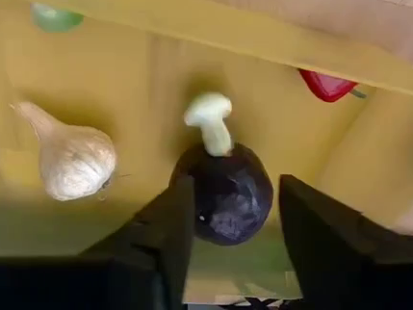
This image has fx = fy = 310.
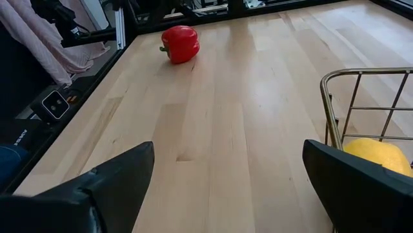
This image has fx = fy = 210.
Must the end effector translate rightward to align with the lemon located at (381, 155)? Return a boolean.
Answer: true
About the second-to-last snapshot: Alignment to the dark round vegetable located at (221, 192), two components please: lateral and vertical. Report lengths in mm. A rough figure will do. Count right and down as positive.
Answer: (-2, 47)
